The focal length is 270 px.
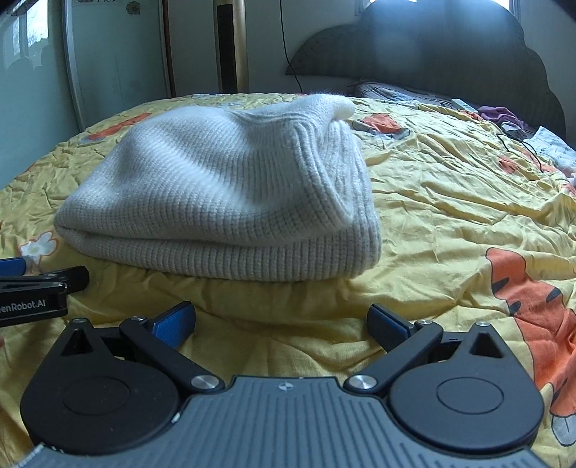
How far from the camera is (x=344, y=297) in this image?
0.159 m

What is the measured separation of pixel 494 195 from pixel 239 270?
324mm

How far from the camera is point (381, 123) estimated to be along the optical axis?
45.8cm

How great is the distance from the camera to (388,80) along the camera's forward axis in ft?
4.111

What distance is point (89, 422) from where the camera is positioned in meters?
0.034

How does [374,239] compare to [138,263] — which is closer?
[374,239]

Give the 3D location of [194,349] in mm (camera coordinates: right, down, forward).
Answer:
(-50, 60, 134)

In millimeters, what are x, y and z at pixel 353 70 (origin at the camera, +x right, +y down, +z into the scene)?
(393, -959, 1255)

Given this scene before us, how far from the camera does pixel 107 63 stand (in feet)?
2.771

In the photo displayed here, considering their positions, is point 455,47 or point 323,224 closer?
point 323,224

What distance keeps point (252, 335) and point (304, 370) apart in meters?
0.036

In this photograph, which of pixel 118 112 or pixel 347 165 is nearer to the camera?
pixel 347 165

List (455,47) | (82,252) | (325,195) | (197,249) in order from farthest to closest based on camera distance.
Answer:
1. (455,47)
2. (82,252)
3. (197,249)
4. (325,195)

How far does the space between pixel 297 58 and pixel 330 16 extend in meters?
0.329

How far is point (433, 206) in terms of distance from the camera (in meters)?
0.240

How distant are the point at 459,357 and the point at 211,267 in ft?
0.469

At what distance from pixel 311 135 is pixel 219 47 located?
108.8 centimetres

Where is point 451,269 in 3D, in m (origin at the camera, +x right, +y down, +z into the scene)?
(0.123, 0.021, 0.167)

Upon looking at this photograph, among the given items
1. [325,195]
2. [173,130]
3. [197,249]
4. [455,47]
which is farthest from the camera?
[455,47]

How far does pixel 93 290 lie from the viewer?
0.165 meters

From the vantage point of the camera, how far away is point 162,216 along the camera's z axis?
6.01 inches

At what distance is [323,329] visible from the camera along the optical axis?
0.474 ft

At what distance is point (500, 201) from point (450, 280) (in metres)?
0.192
